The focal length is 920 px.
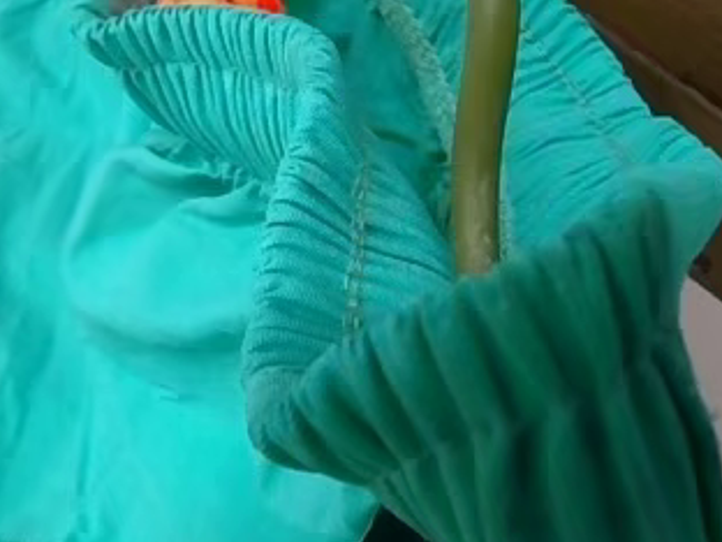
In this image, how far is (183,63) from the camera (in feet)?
0.40

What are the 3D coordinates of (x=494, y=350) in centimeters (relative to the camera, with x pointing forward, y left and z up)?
(6.2, -0.9, -0.5)

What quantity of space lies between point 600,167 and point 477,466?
3.4 cm

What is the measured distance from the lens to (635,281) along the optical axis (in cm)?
6.5

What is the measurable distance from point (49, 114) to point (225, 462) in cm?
18.4

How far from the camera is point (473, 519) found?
6.2cm

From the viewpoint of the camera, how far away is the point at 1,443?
0.27m

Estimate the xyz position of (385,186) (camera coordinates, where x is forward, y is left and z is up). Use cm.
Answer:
(9.1, -0.3, 0.8)

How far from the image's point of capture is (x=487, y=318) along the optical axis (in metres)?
0.06

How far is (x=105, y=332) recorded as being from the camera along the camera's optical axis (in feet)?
0.77

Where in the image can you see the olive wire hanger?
(480, 26)

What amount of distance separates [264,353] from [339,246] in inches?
0.52

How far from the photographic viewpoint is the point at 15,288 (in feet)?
0.99

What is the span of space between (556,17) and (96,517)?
19.4 cm

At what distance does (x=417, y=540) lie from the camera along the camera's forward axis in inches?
2.65
